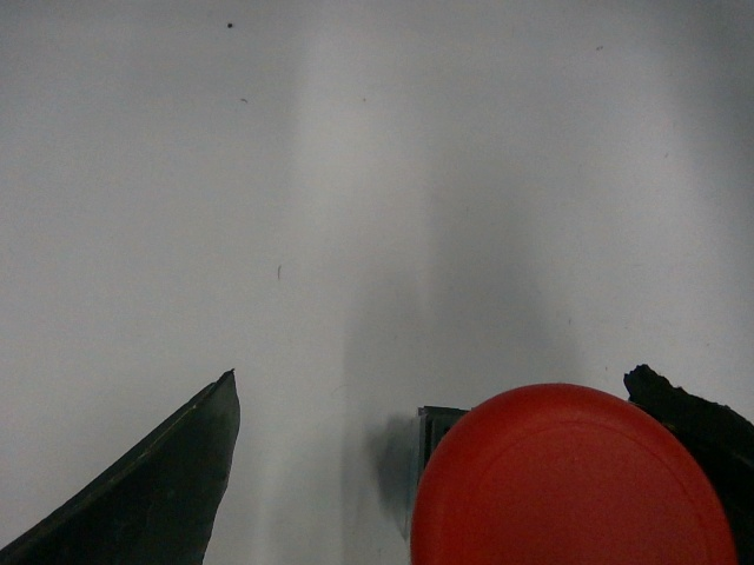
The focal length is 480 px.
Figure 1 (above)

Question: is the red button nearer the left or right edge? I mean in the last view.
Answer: Right.

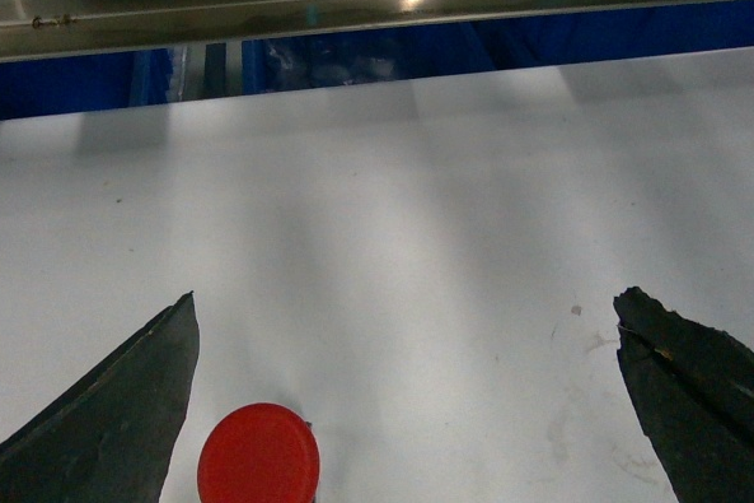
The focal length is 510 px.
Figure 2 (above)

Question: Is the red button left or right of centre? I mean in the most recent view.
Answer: Left.

